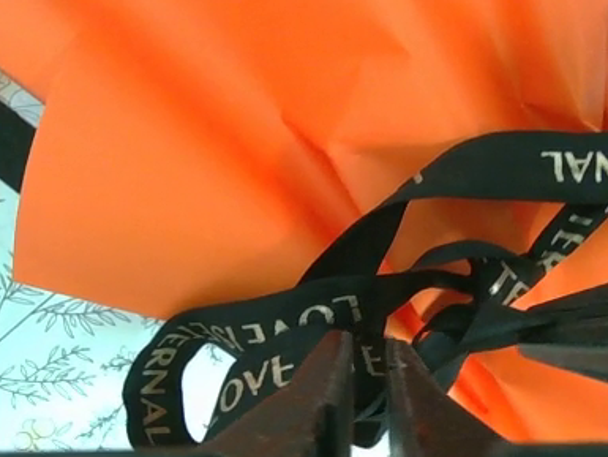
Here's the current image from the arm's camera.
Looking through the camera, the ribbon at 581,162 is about 19 cm away.
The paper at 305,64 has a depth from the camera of 22 cm.
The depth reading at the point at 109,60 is 21 cm.
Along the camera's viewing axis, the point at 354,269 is 20 cm out.
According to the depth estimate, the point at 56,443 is 27 cm from the camera.
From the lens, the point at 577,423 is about 22 cm away.
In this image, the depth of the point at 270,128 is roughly 22 cm.
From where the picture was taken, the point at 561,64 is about 20 cm away.
